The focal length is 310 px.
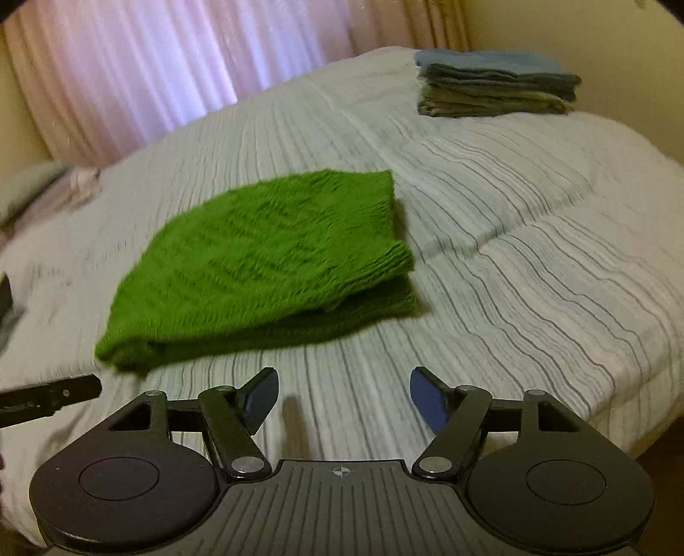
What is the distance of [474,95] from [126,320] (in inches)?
23.83

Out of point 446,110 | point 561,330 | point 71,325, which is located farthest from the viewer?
point 446,110

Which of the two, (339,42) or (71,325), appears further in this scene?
(339,42)

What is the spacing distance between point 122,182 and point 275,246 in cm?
97.7

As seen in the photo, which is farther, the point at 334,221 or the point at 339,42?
the point at 339,42

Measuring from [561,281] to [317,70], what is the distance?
1.292 metres

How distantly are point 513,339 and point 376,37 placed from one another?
80.68 inches

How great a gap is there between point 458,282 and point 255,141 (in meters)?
0.590

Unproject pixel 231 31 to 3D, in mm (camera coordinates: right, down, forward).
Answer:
(-599, -1472, 1241)

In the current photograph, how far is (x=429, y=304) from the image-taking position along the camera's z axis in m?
0.220

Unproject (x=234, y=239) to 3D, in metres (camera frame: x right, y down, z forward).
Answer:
(-0.090, -0.047, 0.264)

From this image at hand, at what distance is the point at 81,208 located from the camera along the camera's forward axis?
814mm

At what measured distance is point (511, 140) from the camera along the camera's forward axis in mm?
353

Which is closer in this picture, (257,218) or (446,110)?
(257,218)

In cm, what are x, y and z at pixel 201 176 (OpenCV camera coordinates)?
(-28.1, -24.3, 58.3)

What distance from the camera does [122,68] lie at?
3.805 feet

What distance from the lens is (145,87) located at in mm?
1313

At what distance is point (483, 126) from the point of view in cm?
41.5

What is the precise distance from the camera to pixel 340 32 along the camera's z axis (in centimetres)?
140.2

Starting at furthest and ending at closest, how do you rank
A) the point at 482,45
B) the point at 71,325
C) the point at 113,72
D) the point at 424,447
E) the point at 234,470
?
the point at 482,45 → the point at 113,72 → the point at 71,325 → the point at 424,447 → the point at 234,470

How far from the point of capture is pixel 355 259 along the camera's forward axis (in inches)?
7.86

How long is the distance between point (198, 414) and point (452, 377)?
0.128 m

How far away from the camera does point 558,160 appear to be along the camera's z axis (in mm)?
292
